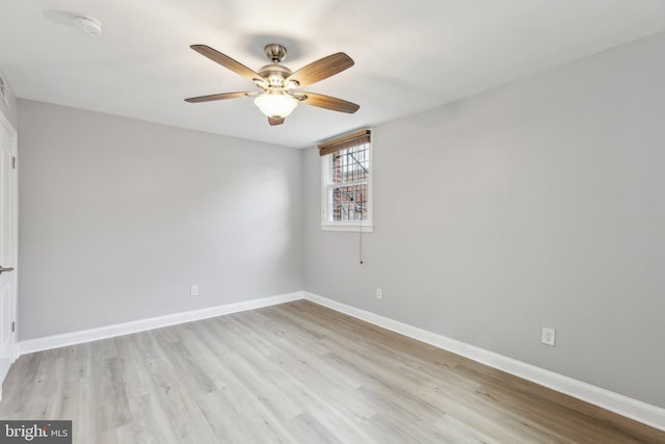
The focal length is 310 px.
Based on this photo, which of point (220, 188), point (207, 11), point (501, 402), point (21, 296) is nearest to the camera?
point (207, 11)

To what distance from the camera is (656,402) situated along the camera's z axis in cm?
191

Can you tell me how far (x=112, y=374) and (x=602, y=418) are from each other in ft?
11.8

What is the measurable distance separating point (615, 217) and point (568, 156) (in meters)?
0.52

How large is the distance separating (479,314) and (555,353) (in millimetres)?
602

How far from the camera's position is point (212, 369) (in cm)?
263

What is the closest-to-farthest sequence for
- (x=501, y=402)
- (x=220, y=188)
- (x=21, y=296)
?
(x=501, y=402) → (x=21, y=296) → (x=220, y=188)

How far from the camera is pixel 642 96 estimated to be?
1.97m

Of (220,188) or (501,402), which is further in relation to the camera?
(220,188)

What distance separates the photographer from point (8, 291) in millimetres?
2561

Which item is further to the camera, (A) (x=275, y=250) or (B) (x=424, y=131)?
(A) (x=275, y=250)

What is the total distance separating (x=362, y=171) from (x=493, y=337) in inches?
94.7

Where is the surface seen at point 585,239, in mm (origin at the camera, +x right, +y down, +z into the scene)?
(1802, 126, 2193)

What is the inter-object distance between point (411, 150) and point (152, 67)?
8.17 feet

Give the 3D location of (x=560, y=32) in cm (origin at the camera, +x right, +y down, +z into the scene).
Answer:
(139, -115, 188)

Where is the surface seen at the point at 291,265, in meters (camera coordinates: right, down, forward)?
(-0.65, 0.69, 4.86)

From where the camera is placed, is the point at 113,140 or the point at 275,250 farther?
the point at 275,250

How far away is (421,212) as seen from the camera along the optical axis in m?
3.29

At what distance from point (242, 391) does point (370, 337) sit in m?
1.51

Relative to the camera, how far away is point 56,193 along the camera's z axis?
10.1 ft

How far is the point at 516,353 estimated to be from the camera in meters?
2.54

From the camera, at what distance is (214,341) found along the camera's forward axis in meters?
3.23

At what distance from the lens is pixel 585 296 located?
219 cm
